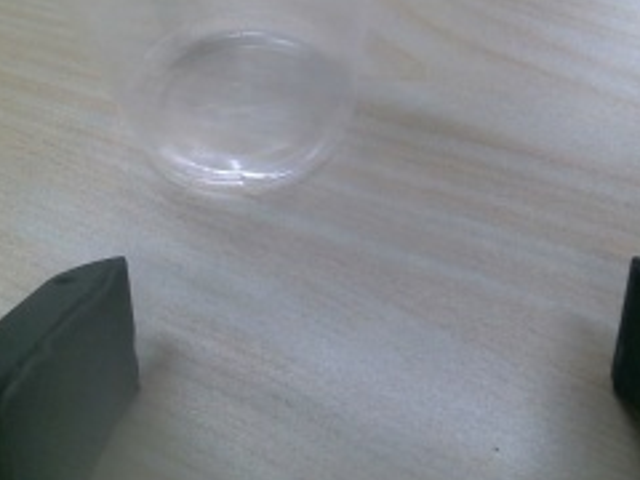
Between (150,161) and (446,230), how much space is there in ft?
0.214

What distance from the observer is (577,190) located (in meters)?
0.122

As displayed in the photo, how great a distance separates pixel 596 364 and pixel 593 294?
0.014 meters

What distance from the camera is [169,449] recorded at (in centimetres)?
9.8

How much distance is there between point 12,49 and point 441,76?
105mm

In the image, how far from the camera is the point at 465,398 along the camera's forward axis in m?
0.101

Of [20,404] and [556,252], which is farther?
[556,252]

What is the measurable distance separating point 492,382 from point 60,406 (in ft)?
0.232

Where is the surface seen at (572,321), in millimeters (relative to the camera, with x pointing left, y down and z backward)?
(-47, 15, -108)

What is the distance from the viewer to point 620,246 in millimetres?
115

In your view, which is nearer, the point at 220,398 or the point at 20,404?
the point at 20,404

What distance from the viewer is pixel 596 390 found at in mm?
101

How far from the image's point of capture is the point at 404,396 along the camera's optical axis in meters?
0.102

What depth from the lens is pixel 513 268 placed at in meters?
0.113

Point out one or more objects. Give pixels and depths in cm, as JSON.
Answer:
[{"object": "cup", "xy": [244, 102], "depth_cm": 13.3}]

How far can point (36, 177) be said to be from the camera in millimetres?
126

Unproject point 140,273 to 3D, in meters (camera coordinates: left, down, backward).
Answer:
(0.035, 0.007, -0.114)

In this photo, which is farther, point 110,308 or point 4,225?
point 4,225
